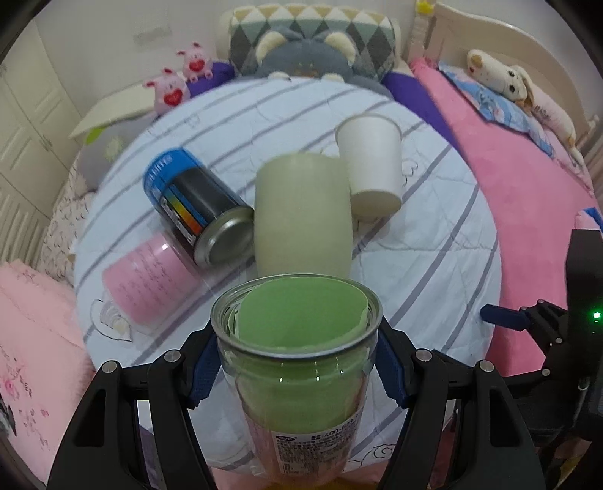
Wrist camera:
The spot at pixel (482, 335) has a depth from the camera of 17 centimeters.
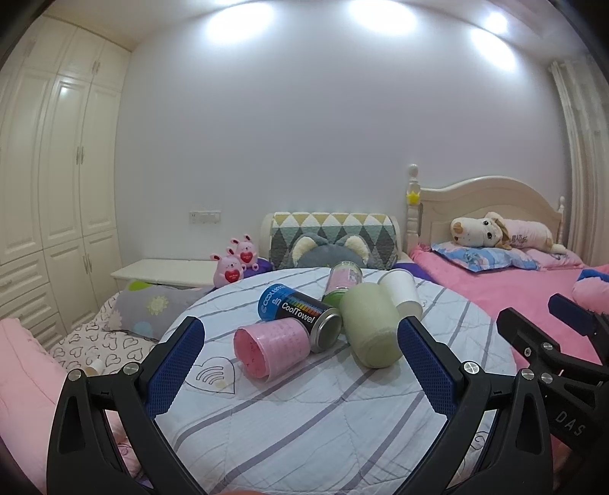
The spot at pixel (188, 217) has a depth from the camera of 145 centimeters.
